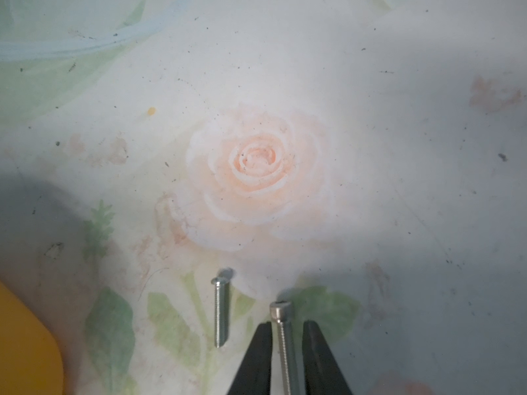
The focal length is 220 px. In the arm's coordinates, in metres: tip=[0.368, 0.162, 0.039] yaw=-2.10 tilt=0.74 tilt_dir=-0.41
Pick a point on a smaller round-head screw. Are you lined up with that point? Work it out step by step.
Smaller round-head screw: pixel (220, 311)
Where the gripper would land if lowered straight down: (288, 318)
Error right in the picture ≈ -0.037 m
Error up in the picture ≈ 0.002 m
Picture right, in the arm's axes = (cos(yaw), sin(yaw)) = (cos(-2.10), sin(-2.10)) = (-0.505, -0.863)
Picture up, in the arm's axes = (-sin(yaw), cos(yaw)) = (0.863, -0.505)
Move = error right × picture right + error up × picture up = -0.037 × (-0.505, -0.863) + 0.002 × (0.863, -0.505) = (0.020, 0.031) m
Goal = tip + move = (0.368, 0.162) + (0.020, 0.031) = (0.388, 0.193) m
Distance to move = √(0.020² + 0.031²) = 0.037 m
Lined up (within 0.02 m)? 0.037 ≥ 0.02, so no
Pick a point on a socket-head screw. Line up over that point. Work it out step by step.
Socket-head screw: pixel (282, 314)
Where the gripper would land if lowered straight down: (288, 318)
Error right in the picture ≈ -0.002 m
Error up in the picture ≈ 0.002 m
Picture right, in the arm's axes = (cos(yaw), sin(yaw)) = (cos(-2.10), sin(-2.10)) = (-0.505, -0.863)
Picture up, in the arm's axes = (-sin(yaw), cos(yaw)) = (0.863, -0.505)
Move = error right × picture right + error up × picture up = -0.002 × (-0.505, -0.863) + 0.002 × (0.863, -0.505) = (0.003, 0.001) m
Goal = tip + move = (0.368, 0.162) + (0.003, 0.001) = (0.371, 0.163) m
Distance to move = √(0.003² + 0.001²) = 0.003 m
Lined up to begin with (within 0.02 m)? 0.003 < 0.02, so yes
